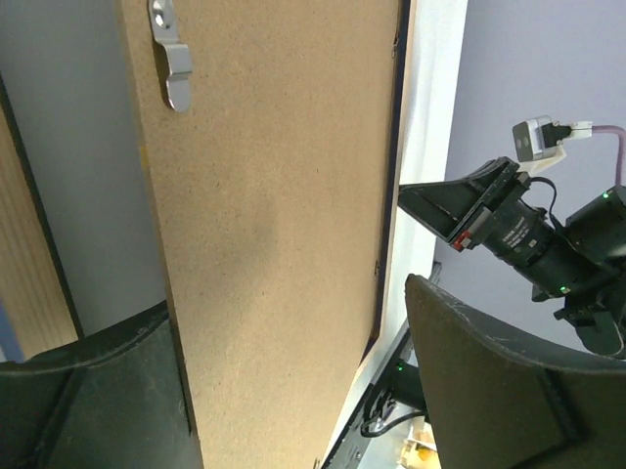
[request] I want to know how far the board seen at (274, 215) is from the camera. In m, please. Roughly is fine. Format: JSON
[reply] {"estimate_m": 0.15}
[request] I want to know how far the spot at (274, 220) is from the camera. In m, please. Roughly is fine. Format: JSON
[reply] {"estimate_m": 0.15}
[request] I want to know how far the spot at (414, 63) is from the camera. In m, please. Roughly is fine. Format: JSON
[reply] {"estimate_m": 0.39}
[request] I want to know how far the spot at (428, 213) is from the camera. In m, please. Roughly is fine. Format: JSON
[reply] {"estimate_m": 0.39}
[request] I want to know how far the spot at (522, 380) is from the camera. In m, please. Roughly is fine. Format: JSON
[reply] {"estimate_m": 0.07}
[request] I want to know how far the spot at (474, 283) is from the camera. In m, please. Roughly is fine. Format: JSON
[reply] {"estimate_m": 0.84}
